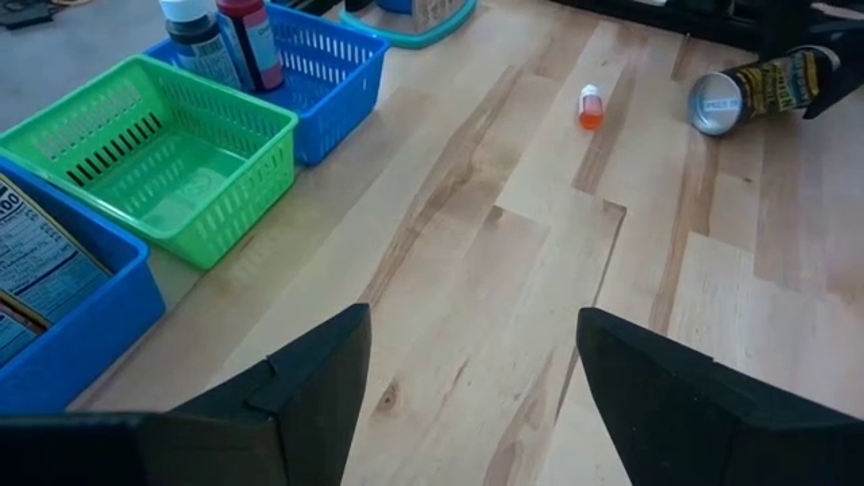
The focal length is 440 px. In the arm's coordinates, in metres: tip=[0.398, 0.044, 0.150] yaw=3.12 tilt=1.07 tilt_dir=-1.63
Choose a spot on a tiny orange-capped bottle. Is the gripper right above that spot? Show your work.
Tiny orange-capped bottle: pixel (589, 99)
Spot straight below the gripper: (438, 470)
Error right in the image ≈ 0.124 m
Error up in the image ≈ 0.276 m
Image right, in the arm's axes = (cos(yaw), sin(yaw)) = (cos(3.12), sin(3.12)) = (-1.000, 0.022)
Image up, in the arm's axes = (-sin(yaw), cos(yaw)) = (-0.022, -1.000)
Move = error right × image right + error up × image up = 0.124 × (-1.000, 0.022) + 0.276 × (-0.022, -1.000) = (-0.130, -0.273) m
Target = tip + move = (0.398, 0.044) + (-0.130, -0.273) = (0.268, -0.229) m
Distance to move = √((-0.130)² + (-0.273)²) = 0.302 m
Lined up (within 0.02 m)? 0.302 ≥ 0.02, so no
